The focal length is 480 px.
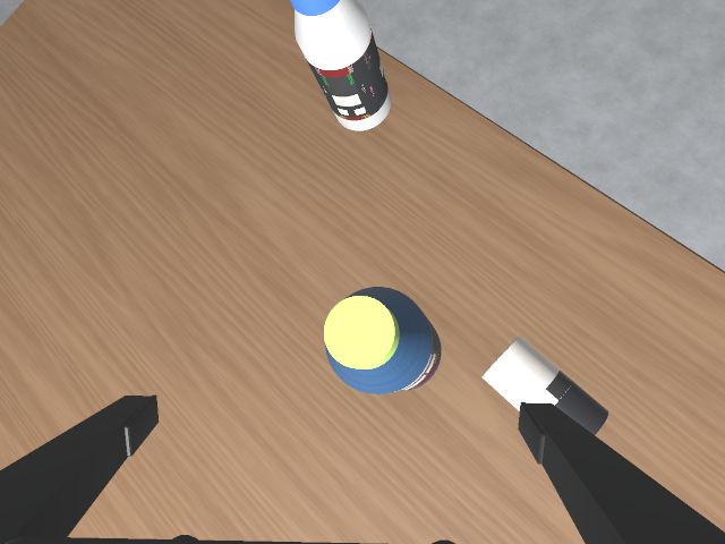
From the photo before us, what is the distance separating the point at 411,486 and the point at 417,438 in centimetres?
2.9

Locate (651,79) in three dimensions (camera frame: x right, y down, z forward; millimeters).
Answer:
(644, -427, 1079)

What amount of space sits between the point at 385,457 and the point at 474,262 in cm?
13.6

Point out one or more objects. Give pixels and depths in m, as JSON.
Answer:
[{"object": "battery", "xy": [542, 385], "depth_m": 0.262}, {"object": "bottle", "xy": [376, 340], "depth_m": 0.197}]

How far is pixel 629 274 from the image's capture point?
295 millimetres

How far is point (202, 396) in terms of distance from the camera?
339 mm

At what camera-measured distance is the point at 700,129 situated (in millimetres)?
1033

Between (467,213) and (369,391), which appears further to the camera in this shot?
(467,213)

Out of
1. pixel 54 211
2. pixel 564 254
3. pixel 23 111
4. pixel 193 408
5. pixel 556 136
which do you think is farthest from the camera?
pixel 556 136

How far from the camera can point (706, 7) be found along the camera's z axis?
3.566 feet

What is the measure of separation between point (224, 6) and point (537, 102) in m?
0.902

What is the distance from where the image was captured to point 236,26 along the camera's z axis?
40.3 cm

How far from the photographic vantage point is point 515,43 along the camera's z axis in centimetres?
117.0

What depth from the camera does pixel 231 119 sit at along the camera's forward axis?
0.384 meters

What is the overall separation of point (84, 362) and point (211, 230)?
5.42 inches

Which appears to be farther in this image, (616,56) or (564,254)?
(616,56)

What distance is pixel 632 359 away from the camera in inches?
11.20

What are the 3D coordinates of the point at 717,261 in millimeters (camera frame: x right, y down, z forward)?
(711, -22, 971)
